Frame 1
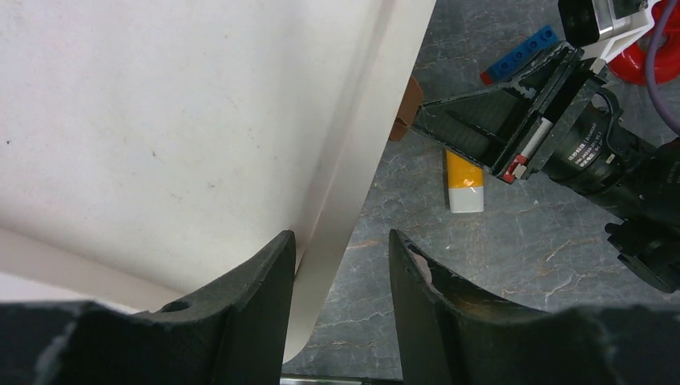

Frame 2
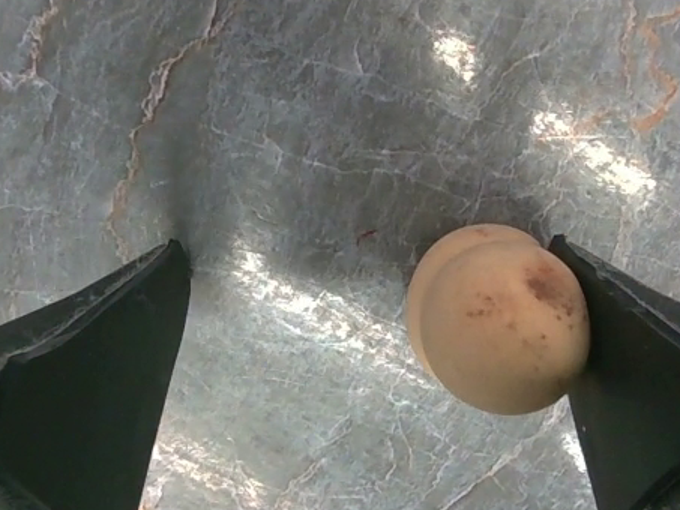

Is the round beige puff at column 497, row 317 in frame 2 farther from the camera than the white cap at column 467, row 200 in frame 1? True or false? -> false
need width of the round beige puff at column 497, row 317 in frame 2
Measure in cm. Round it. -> around 4 centimetres
